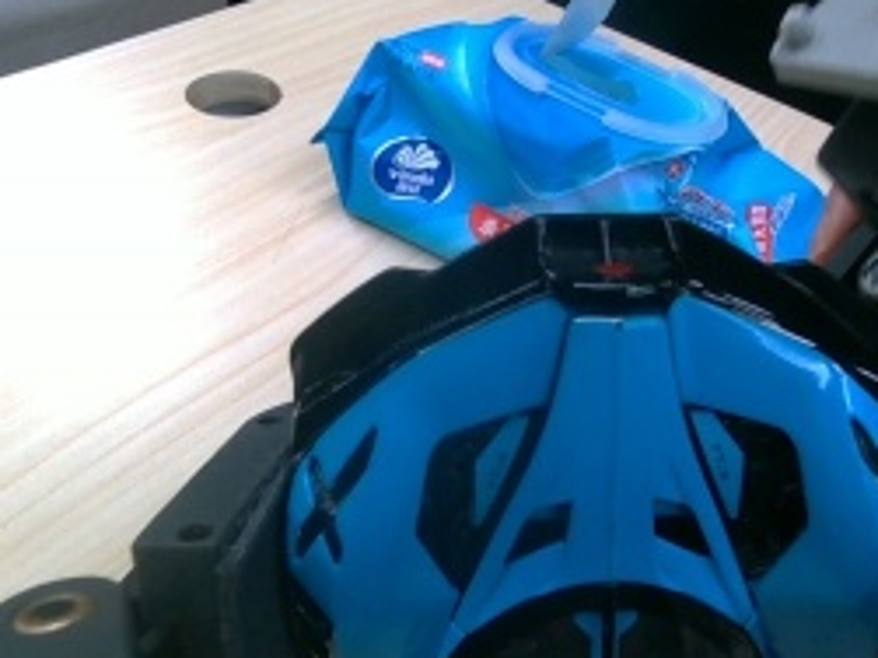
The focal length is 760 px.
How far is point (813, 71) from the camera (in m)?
0.133
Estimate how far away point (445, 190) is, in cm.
32.0
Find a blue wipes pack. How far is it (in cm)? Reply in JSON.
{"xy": [491, 127], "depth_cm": 29.9}
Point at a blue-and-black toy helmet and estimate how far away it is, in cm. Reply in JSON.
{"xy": [610, 509], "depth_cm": 6.8}
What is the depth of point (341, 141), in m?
0.328
